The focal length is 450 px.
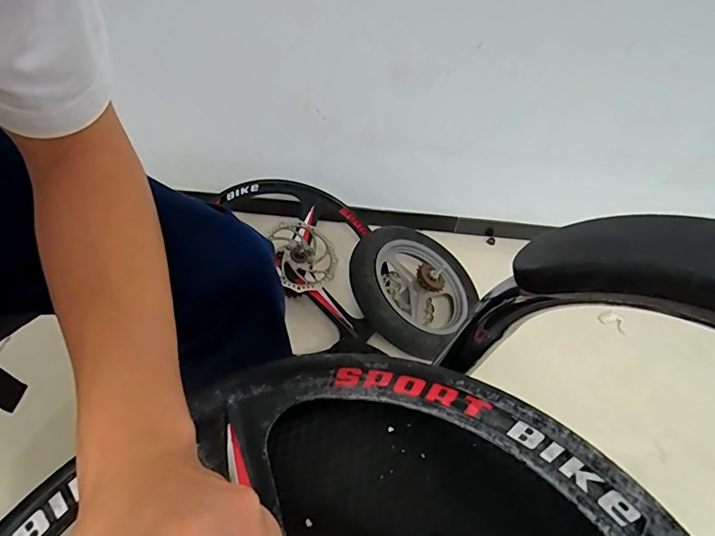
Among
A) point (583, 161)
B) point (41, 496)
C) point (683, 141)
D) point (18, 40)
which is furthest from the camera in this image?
point (683, 141)

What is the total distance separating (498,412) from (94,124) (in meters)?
0.324

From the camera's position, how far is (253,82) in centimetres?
94.9

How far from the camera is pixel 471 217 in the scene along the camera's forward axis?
1.112 meters

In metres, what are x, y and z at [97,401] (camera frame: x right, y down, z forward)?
(-0.130, 0.066, 0.225)

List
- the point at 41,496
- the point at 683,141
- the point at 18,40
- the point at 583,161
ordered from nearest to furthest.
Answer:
the point at 18,40 < the point at 41,496 < the point at 583,161 < the point at 683,141

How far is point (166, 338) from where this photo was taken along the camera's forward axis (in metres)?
0.265

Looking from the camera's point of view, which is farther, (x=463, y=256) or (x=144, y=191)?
(x=463, y=256)

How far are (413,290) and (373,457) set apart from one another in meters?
0.604

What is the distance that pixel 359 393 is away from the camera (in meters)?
0.318

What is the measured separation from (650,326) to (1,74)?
3.790 ft

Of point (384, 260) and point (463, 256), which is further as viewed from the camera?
point (463, 256)

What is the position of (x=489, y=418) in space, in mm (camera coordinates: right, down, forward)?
(85, 97, 292)

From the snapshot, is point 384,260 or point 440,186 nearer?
point 384,260

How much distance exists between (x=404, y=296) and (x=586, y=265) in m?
0.745

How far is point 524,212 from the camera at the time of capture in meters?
1.079

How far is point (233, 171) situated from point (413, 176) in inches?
16.37

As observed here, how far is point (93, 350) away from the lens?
0.240 metres

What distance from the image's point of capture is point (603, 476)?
249mm

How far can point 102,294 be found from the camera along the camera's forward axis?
254mm

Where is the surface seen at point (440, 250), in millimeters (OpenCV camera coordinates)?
(183, -38, 992)

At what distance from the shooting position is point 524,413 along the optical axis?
0.280m

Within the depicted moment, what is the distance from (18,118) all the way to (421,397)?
30.2cm
